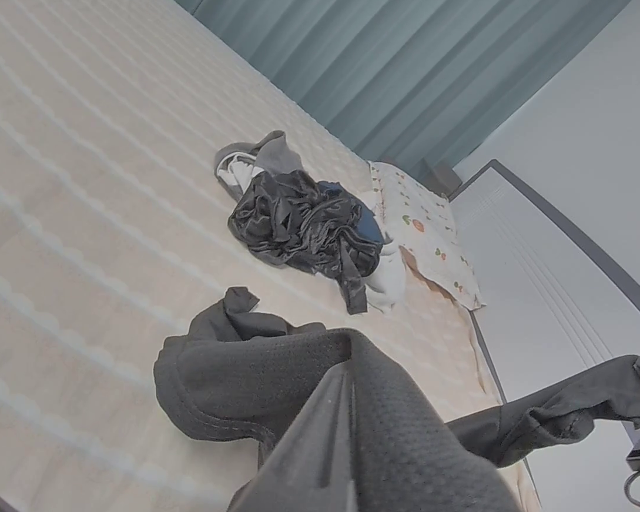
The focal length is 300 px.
[request] Which is nearer in depth, pixel (x=604, y=298) or pixel (x=181, y=187)?
[reply] pixel (x=181, y=187)
[request] How long would a straight line from pixel (x=530, y=372) to pixel (x=593, y=86) be in millimeters?
[reply] 1309mm
[request] Work out how far pixel (x=593, y=86) is from the camera's viewpoint. [millimeters]
[reply] 911mm
[request] Which of these two is further from the camera: pixel (x=530, y=372), pixel (x=128, y=373)?
[reply] pixel (x=530, y=372)
[request] Work out how far pixel (x=570, y=24) is from the camera's viewpoint. [millimeters]
[reply] 1026mm
[request] What is the depth value of pixel (x=173, y=146) in millimeters?
[reply] 503mm
